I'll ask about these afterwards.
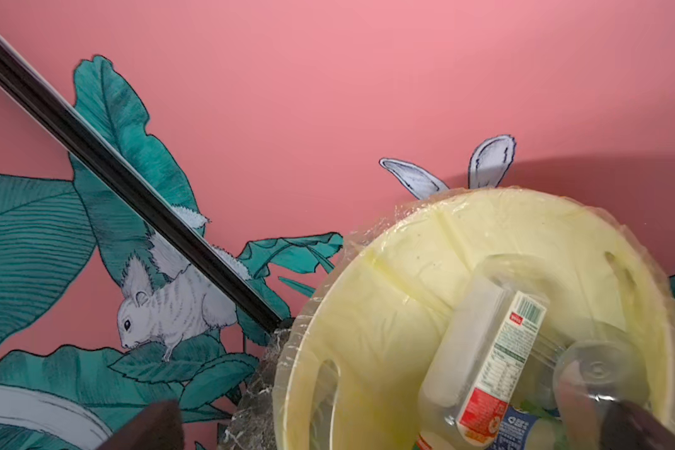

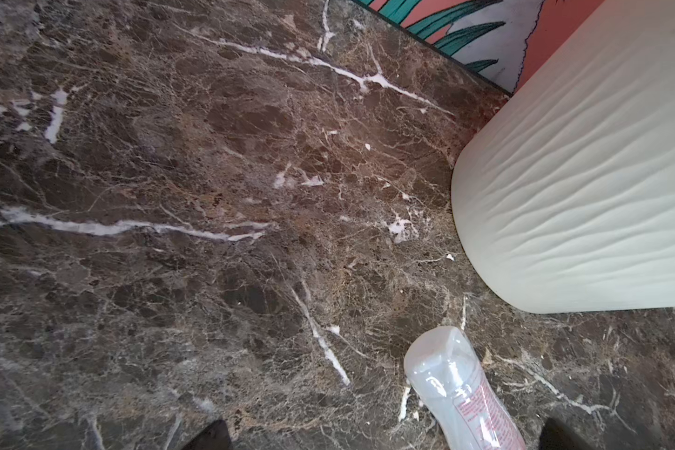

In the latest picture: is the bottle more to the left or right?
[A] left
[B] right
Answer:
[B] right
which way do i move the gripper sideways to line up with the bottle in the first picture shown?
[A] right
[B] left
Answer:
[A] right
